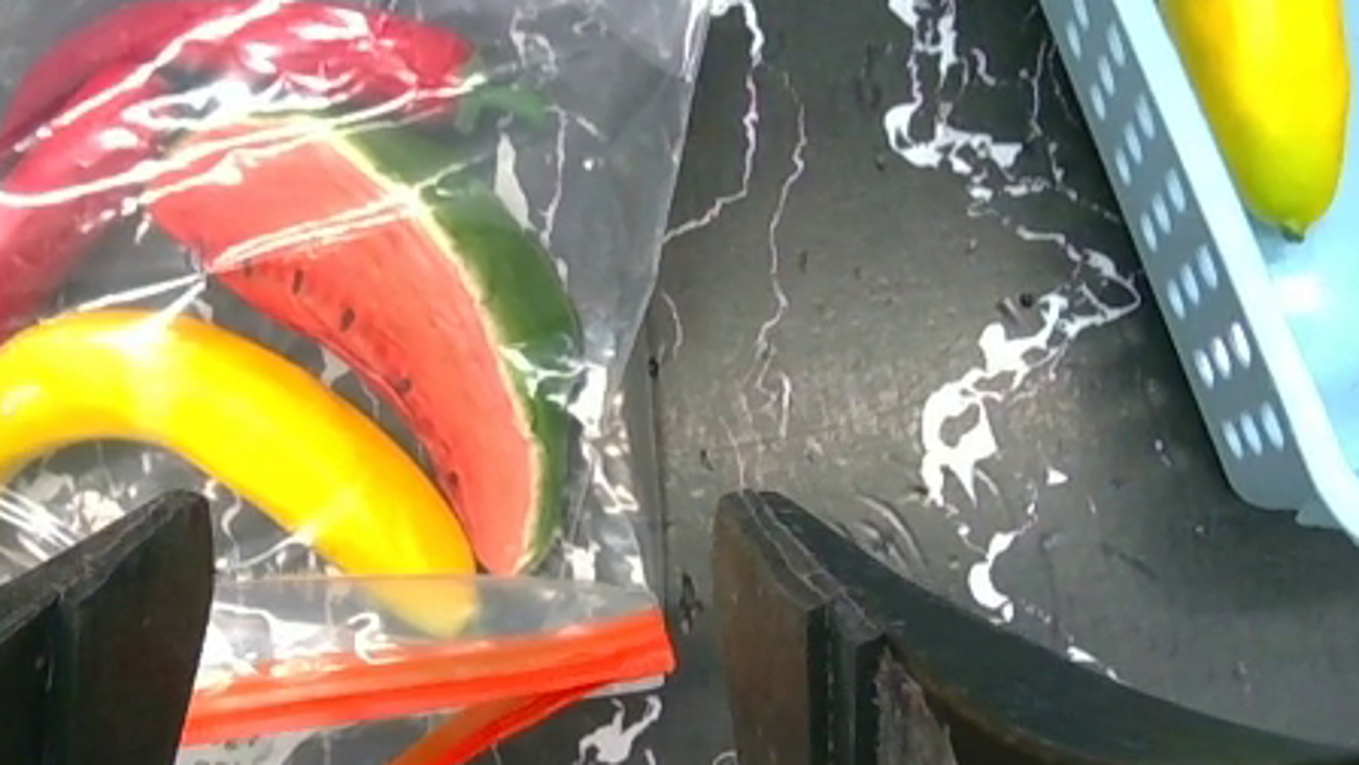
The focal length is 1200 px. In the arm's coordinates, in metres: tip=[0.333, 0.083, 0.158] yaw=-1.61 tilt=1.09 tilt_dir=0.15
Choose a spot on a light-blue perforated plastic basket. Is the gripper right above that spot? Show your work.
Light-blue perforated plastic basket: at (1336, 353)
Where the gripper would land: (678, 548)
Error right in the image ≈ 0.141 m
Error up in the image ≈ 0.038 m
Image right, in the arm's axes = (cos(yaw), sin(yaw)) = (cos(-1.61), sin(-1.61)) = (-0.039, -0.999)
Image up, in the arm's axes = (-sin(yaw), cos(yaw)) = (0.999, -0.039)
Move = error right × image right + error up × image up = 0.141 × (-0.039, -0.999) + 0.038 × (0.999, -0.039) = (0.032, -0.142) m
New position = tip + move = (0.333, 0.083) + (0.032, -0.142) = (0.365, -0.059) m
Distance to move = √(0.032² + (-0.142)²) = 0.146 m
Lined up (within 0.02 m)? 0.146 ≥ 0.02, so no
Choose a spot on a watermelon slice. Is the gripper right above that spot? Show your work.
Watermelon slice: at (359, 238)
Where the gripper would land: (678, 548)
Error right in the image ≈ -0.067 m
Error up in the image ≈ 0.073 m
Image right, in the arm's axes = (cos(yaw), sin(yaw)) = (cos(-1.61), sin(-1.61)) = (-0.039, -0.999)
Image up, in the arm's axes = (-sin(yaw), cos(yaw)) = (0.999, -0.039)
Move = error right × image right + error up × image up = -0.067 × (-0.039, -0.999) + 0.073 × (0.999, -0.039) = (0.076, 0.064) m
New position = tip + move = (0.333, 0.083) + (0.076, 0.064) = (0.409, 0.147) m
Distance to move = √(0.076² + 0.064²) = 0.099 m
Lined up (within 0.02 m)? 0.099 ≥ 0.02, so no
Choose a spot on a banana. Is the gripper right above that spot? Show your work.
Banana: at (171, 380)
Where the gripper would land: (678, 548)
Error right in the image ≈ -0.118 m
Error up in the image ≈ 0.042 m
Image right, in the arm's axes = (cos(yaw), sin(yaw)) = (cos(-1.61), sin(-1.61)) = (-0.039, -0.999)
Image up, in the arm's axes = (-sin(yaw), cos(yaw)) = (0.999, -0.039)
Move = error right × image right + error up × image up = -0.118 × (-0.039, -0.999) + 0.042 × (0.999, -0.039) = (0.047, 0.116) m
New position = tip + move = (0.333, 0.083) + (0.047, 0.116) = (0.380, 0.199) m
Distance to move = √(0.047² + 0.116²) = 0.125 m
Lined up (within 0.02 m)? 0.125 ≥ 0.02, so no
